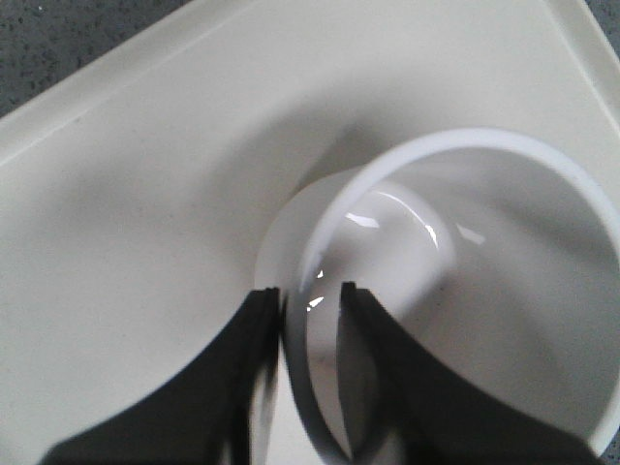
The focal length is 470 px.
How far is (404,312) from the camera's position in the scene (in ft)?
0.66

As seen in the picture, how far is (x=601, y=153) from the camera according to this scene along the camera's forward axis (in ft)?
0.72

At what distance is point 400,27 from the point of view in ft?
0.67

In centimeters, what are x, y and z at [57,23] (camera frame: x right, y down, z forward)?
(-9.5, -7.0, 17.9)

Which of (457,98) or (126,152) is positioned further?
(457,98)

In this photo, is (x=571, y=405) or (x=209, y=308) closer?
(x=571, y=405)

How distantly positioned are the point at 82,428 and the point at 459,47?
0.22 metres

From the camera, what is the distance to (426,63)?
8.11 inches

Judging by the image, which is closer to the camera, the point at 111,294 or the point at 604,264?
the point at 604,264

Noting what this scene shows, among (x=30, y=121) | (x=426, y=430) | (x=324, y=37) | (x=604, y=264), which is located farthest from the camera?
(x=324, y=37)

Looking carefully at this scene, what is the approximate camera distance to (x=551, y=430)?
0.06 m

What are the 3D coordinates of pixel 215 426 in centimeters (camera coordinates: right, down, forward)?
(-1.2, 2.8, 6.3)

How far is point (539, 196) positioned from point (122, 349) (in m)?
0.16

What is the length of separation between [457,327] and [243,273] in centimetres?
8.8

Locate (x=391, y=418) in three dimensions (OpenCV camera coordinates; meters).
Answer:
(0.013, 0.032, 0.075)

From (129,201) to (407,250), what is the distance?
11.4 cm

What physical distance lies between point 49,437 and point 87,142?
11.1cm

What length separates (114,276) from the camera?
183 millimetres

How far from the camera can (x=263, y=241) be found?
0.19 meters

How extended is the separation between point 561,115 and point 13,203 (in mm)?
230

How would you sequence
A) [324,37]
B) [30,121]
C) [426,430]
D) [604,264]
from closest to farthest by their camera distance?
[426,430] → [604,264] → [30,121] → [324,37]

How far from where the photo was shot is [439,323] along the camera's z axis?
197 millimetres

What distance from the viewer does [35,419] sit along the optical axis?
177 millimetres
